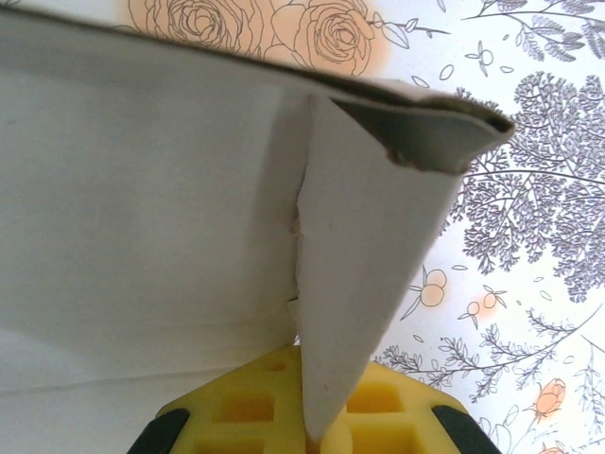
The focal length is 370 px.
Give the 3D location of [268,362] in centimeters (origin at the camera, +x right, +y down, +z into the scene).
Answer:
(-0.8, 3.0, 8.1)

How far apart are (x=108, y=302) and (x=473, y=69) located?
0.147 meters

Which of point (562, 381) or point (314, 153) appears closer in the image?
point (314, 153)

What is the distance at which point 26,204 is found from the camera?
9.0 cm

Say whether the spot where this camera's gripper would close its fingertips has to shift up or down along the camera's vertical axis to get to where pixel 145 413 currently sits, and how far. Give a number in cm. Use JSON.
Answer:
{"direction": "down", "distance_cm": 2.0}

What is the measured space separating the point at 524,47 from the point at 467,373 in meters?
0.135

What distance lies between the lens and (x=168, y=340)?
0.106 metres

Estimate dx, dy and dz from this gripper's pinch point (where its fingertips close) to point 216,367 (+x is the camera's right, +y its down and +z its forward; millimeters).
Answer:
(-28, 7, 19)

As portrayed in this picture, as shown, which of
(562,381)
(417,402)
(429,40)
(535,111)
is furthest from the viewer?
(562,381)

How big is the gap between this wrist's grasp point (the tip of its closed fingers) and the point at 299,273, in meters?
0.026

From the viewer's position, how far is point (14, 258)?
0.298ft

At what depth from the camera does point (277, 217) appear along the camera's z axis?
11.0cm

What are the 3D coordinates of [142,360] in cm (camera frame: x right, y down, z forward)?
(-4.7, 3.8, 10.5)

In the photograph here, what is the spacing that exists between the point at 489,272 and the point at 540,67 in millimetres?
87

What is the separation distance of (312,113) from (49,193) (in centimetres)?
7.2

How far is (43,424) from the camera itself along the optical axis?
3.95 inches

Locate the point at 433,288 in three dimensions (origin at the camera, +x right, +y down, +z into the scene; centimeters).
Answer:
(5.0, 2.4, 14.4)

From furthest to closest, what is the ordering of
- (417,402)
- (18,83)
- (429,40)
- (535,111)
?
1. (535,111)
2. (429,40)
3. (18,83)
4. (417,402)

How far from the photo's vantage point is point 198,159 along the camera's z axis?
0.330 feet

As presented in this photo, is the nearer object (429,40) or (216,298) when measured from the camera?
(216,298)

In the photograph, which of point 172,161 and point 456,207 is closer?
point 172,161

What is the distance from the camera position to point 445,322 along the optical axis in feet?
0.484

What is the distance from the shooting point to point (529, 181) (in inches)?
6.10

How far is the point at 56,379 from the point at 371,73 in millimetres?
132

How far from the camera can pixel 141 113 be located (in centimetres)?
9.4

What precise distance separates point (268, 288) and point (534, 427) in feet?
0.507

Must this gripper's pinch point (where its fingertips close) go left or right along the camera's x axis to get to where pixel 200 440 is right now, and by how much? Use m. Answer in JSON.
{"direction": "left", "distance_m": 0.017}
